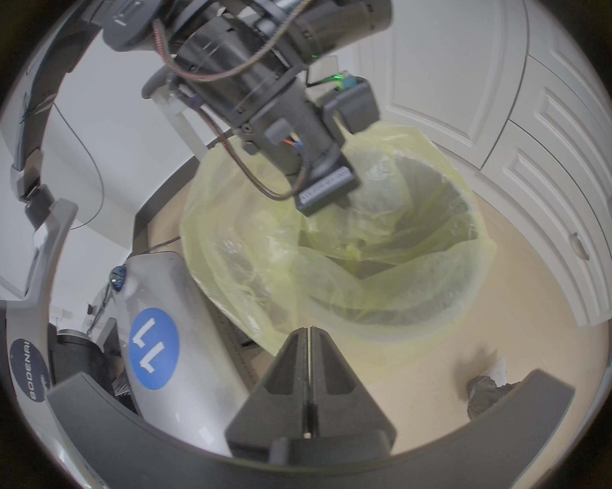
what depth is the point at 243,361 at -> Close to 16.4 cm.
Given the point at 193,285 and the point at 191,317, return the one farther from the camera. -> That's the point at 193,285.
which one closer to camera, the point at 239,377 or the point at 346,125? -> I'd say the point at 346,125.
